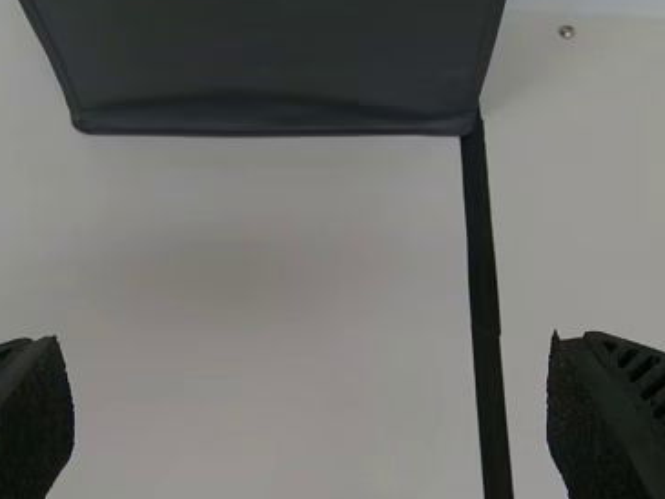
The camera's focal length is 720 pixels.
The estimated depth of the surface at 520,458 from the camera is 42.4 centimetres.
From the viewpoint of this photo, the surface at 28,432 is 10.1 centimetres away.
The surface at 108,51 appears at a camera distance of 47.6 centimetres.
